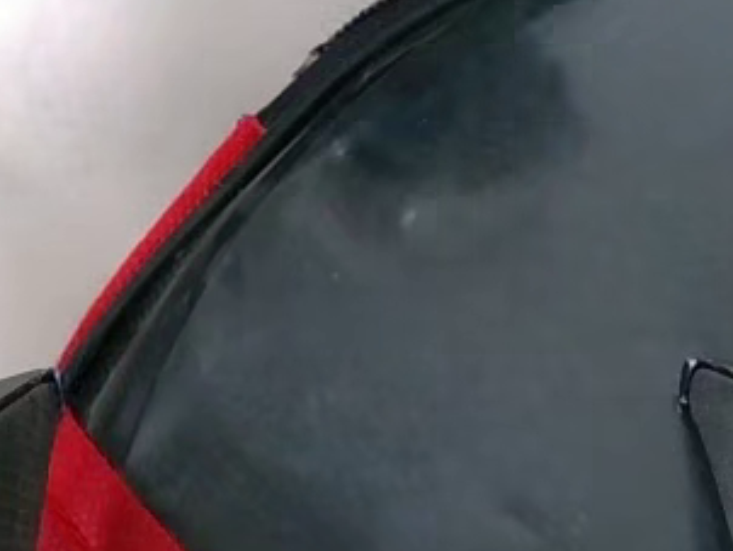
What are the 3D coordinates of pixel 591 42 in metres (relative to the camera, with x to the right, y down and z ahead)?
(0.030, -0.031, 0.134)

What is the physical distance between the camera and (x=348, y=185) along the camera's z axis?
0.13 metres

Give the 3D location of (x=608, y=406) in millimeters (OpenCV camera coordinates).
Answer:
(27, 15, 109)

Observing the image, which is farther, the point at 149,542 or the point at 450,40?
the point at 450,40

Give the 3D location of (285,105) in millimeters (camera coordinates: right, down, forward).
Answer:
(-12, -24, 136)

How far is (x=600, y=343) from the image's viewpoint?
0.372 feet

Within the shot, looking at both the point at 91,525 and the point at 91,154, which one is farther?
the point at 91,154

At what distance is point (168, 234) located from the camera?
0.12 m

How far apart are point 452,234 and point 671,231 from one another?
0.086 ft

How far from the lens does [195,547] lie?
0.10 m

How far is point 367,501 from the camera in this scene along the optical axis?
4.16 inches

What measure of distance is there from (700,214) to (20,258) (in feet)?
0.33

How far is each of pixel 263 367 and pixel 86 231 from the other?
0.178 ft

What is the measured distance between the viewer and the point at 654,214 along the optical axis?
12.2 cm

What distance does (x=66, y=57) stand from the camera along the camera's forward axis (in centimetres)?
17.3

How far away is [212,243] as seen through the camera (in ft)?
0.41

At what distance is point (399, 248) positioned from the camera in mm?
124

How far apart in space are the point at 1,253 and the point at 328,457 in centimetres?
7.5

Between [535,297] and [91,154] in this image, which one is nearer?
[535,297]
